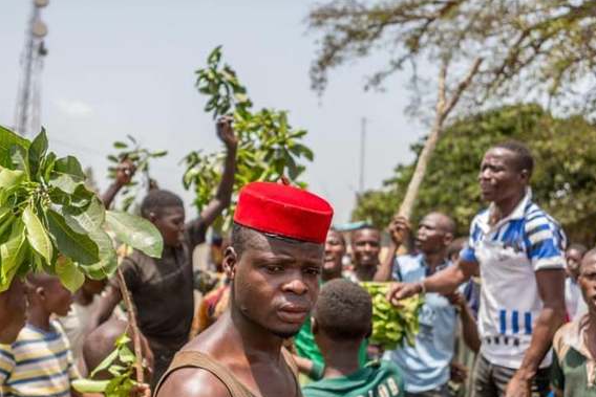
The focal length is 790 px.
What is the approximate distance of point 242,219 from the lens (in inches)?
93.3

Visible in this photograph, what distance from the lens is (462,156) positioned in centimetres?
2991

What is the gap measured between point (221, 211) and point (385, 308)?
143cm

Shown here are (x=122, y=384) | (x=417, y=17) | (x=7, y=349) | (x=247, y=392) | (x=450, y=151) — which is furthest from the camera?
(x=450, y=151)

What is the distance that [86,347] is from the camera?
402 cm

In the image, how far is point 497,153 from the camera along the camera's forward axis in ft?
15.6

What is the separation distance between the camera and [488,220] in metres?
4.94

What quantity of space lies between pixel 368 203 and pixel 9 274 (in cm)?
3438

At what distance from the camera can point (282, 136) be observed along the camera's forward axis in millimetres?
5299

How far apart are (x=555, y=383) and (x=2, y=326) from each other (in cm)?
279

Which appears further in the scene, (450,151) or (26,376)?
(450,151)

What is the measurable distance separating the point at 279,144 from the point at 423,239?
5.41 ft

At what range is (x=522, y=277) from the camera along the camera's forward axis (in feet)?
15.3

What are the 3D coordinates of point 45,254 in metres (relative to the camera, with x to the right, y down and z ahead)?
(-0.68, 0.15, 2.10)

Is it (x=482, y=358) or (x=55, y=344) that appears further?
(x=482, y=358)

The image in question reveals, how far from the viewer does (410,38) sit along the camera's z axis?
1375cm

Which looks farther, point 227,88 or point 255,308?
point 227,88

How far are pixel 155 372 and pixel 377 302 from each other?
163cm

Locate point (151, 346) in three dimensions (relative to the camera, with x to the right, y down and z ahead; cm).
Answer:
(-101, 102, 540)

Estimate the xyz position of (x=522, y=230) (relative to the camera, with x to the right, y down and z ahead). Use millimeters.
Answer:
(1274, 186, 4609)

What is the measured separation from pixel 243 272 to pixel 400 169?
33.2 m

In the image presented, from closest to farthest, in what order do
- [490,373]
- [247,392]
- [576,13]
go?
[247,392] → [490,373] → [576,13]

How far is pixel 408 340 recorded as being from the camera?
16.8ft
